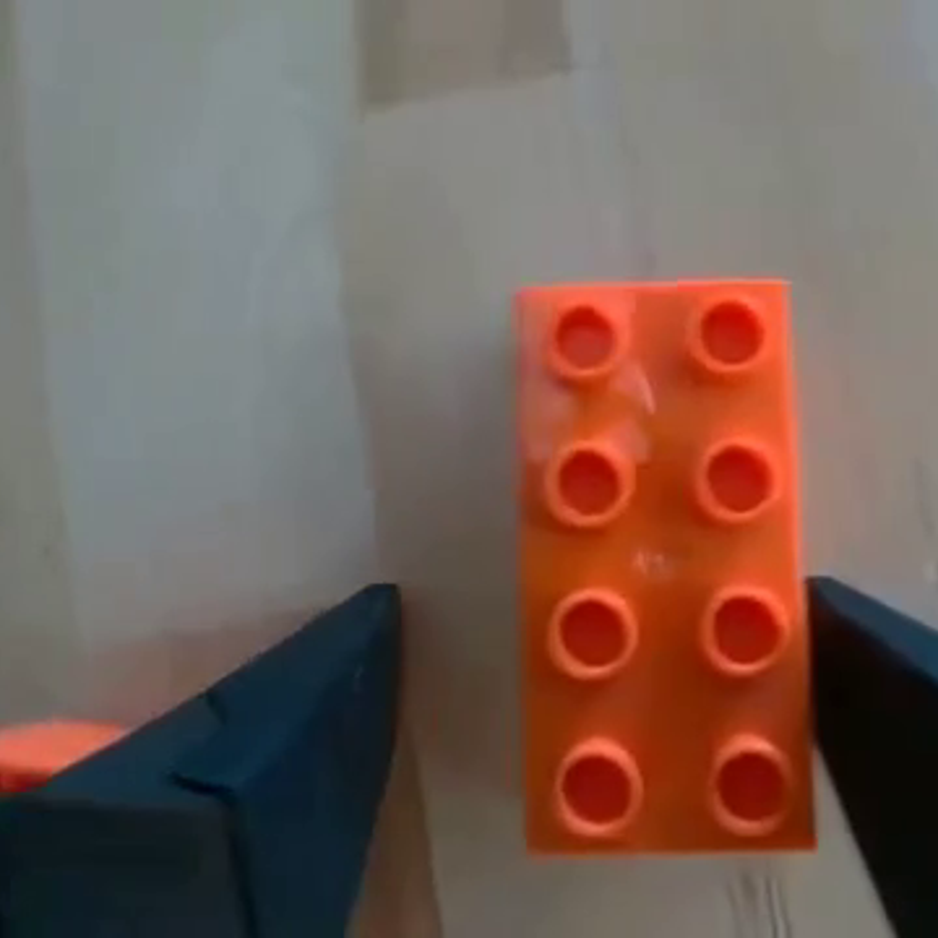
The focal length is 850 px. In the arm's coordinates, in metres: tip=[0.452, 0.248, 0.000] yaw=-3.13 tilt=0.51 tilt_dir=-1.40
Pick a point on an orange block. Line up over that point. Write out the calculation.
Orange block: pixel (663, 595)
Where the gripper would land: (606, 615)
Gap right in the picture ≈ 0.006 m
Gap up in the picture ≈ 0.003 m
Picture right, in the arm's axes = (cos(yaw), sin(yaw)) = (cos(-3.13), sin(-3.13)) = (-1.000, -0.012)
Picture up, in the arm's axes = (-sin(yaw), cos(yaw)) = (0.012, -1.000)
Move = gap right × picture right + gap up × picture up = 0.006 × (-1.000, -0.012) + 0.003 × (0.012, -1.000) = (-0.006, -0.003) m
Target = tip + move = (0.452, 0.248) + (-0.006, -0.003) = (0.446, 0.245) m
Length of the move = √((-0.006)² + (-0.003)²) = 0.007 m
Lined up before the move (within 0.02 m)? 0.007 < 0.02, so yes
